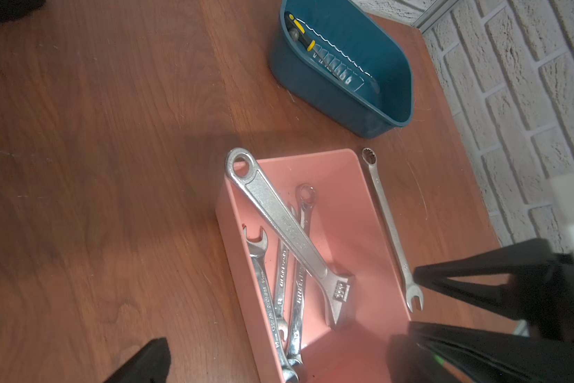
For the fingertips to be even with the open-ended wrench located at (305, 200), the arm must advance 9.0 inches.
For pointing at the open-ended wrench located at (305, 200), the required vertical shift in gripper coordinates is down.
